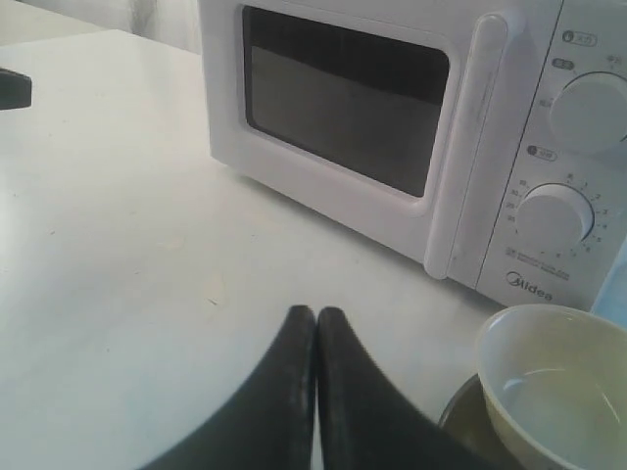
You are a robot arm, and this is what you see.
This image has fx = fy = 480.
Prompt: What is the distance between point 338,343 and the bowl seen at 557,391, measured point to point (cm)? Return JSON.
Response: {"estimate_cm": 30.9}

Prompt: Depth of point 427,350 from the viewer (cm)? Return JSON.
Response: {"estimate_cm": 38.8}

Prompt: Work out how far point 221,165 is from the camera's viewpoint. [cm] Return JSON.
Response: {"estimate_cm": 64.7}

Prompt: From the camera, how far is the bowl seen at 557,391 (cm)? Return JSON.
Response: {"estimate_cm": 33.9}

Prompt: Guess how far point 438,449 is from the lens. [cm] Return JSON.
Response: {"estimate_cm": 6.3}

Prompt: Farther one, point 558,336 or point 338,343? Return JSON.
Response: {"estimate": "point 558,336"}

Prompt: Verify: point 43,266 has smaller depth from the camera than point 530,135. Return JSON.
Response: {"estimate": false}

